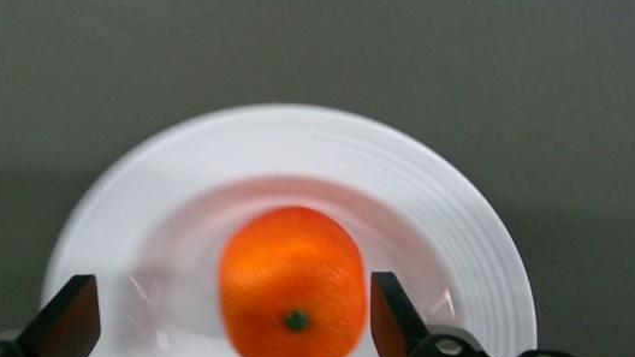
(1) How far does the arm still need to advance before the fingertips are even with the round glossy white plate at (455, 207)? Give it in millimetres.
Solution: 37
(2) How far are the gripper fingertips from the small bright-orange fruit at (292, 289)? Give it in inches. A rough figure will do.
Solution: 1
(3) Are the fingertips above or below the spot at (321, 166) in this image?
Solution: below
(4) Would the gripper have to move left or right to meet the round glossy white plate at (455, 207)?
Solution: right
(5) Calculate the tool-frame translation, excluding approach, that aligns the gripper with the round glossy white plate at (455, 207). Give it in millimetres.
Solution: 91 to the right, then 25 up
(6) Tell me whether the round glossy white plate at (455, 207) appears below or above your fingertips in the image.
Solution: above
